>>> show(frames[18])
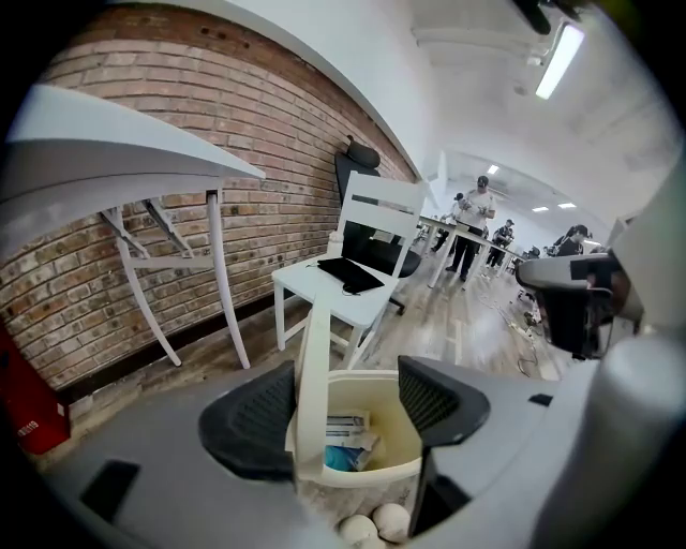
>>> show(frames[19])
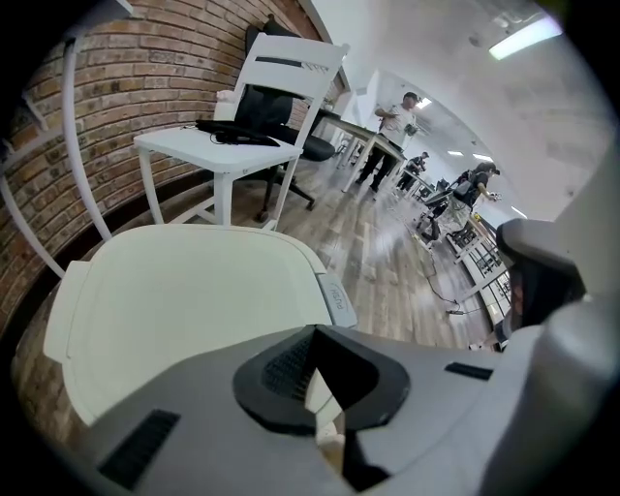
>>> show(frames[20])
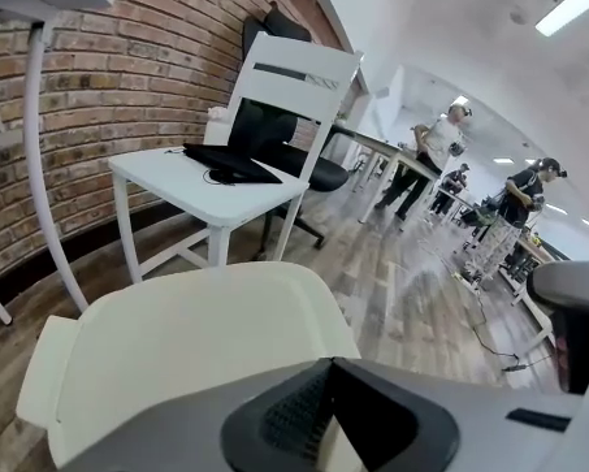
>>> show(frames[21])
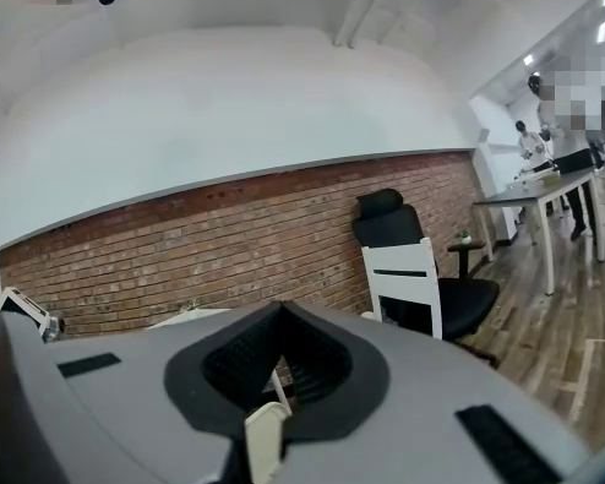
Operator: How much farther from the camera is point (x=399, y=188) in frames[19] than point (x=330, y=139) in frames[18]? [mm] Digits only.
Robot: 3519
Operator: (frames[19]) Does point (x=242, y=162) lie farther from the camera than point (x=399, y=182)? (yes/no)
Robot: no
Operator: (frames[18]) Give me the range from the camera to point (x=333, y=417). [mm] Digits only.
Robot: 402
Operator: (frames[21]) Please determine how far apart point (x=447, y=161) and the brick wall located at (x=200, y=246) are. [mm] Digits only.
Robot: 2527
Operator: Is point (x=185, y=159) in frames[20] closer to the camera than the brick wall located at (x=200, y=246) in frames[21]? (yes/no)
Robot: yes
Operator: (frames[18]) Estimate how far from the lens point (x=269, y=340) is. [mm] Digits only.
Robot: 773
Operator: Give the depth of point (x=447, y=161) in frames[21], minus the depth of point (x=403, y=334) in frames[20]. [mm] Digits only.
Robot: 957
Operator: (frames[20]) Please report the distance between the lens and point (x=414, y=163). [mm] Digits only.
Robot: 1534
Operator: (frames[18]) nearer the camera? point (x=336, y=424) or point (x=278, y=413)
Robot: point (x=278, y=413)
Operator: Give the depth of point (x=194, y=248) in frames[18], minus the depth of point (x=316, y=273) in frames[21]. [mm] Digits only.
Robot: -636
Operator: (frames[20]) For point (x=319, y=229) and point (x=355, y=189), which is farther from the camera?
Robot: point (x=355, y=189)
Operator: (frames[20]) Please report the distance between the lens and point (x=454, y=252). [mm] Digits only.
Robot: 2211
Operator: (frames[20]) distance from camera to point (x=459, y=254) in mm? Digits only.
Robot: 2277
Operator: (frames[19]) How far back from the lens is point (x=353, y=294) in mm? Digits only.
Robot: 684
